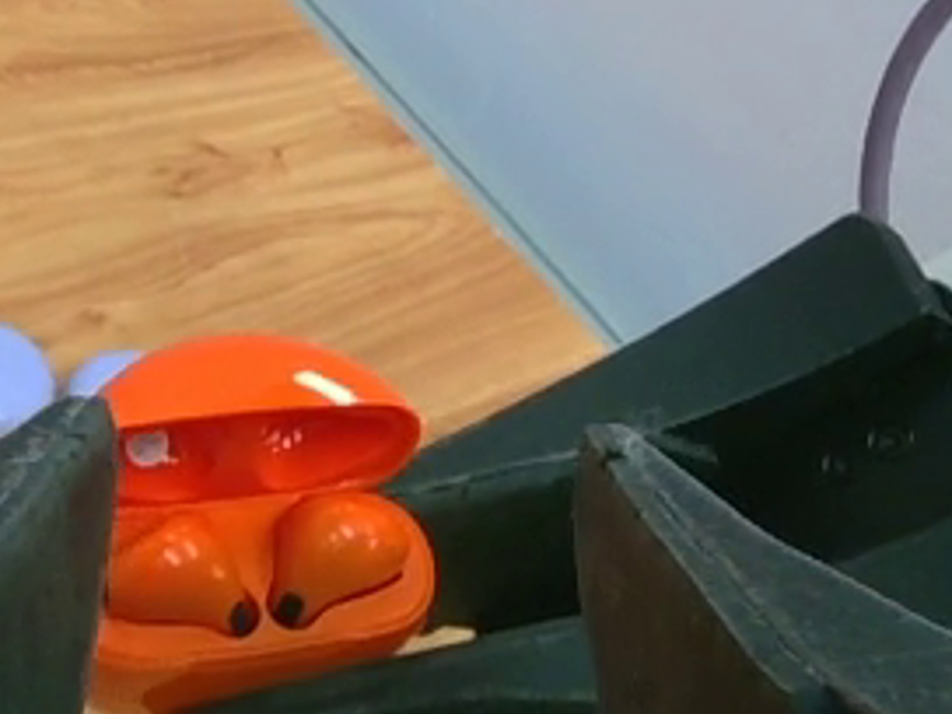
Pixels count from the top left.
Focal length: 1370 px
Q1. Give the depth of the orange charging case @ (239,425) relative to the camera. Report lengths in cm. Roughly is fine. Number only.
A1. 17

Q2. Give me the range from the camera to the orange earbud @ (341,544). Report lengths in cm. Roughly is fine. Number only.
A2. 17

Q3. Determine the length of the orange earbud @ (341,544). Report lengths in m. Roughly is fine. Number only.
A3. 0.02

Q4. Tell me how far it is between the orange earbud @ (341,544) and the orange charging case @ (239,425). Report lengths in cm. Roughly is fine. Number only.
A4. 2

